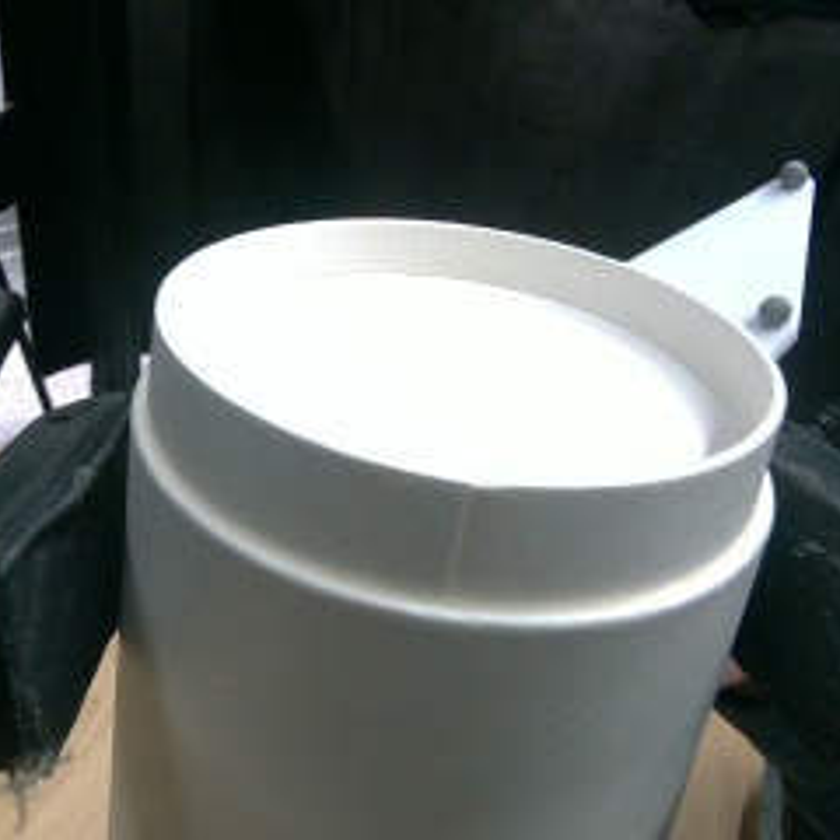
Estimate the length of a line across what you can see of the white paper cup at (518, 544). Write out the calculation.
True span ≈ 5.9 cm
Edges: (131, 522), (756, 558)
Span in the image = √((756 - 131)² + (558 - 522)²) = 626 px
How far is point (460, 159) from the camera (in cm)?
121.6
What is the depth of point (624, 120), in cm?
109.1
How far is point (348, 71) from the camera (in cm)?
124.9
